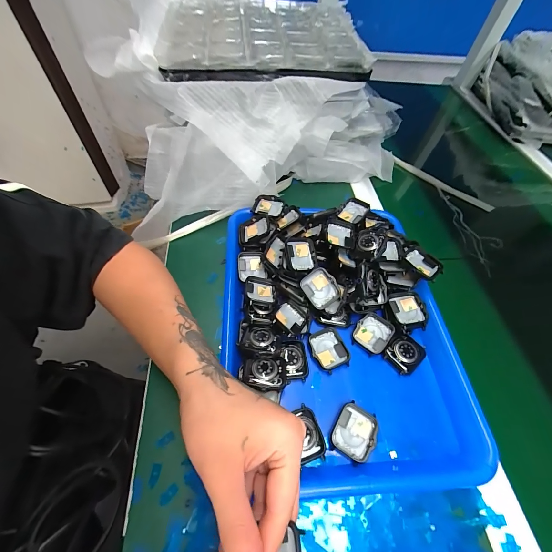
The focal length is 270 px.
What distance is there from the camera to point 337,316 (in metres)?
0.322

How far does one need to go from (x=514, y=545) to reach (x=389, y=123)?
51.1 cm

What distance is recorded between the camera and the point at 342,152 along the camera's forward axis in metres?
0.443

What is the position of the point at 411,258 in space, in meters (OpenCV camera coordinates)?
(0.164, -0.021, 0.329)

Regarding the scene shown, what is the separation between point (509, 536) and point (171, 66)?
0.619 meters

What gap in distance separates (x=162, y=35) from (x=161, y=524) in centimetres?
58.5

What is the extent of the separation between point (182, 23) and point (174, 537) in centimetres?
67.4

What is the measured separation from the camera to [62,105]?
39.90 inches

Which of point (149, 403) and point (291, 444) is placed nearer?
point (291, 444)

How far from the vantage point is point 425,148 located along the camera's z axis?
90.1 cm

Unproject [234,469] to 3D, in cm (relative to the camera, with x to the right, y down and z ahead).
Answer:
(-2.5, 11.7, 16.5)

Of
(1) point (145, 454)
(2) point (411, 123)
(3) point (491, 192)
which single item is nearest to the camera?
(1) point (145, 454)

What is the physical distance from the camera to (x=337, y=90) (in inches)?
13.97

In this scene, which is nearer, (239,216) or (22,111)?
(239,216)

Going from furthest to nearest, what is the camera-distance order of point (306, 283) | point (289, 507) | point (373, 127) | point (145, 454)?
1. point (373, 127)
2. point (306, 283)
3. point (145, 454)
4. point (289, 507)

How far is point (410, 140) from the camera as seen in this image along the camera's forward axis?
86.6cm

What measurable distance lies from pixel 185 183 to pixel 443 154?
87.5 cm

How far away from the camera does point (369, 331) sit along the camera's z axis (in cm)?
32.3

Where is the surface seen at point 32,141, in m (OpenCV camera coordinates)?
(-0.978, -0.540, 1.087)

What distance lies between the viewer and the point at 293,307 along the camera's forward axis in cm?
32.5

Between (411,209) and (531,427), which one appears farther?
(531,427)

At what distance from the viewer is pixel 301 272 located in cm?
32.0

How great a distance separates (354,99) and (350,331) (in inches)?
12.97
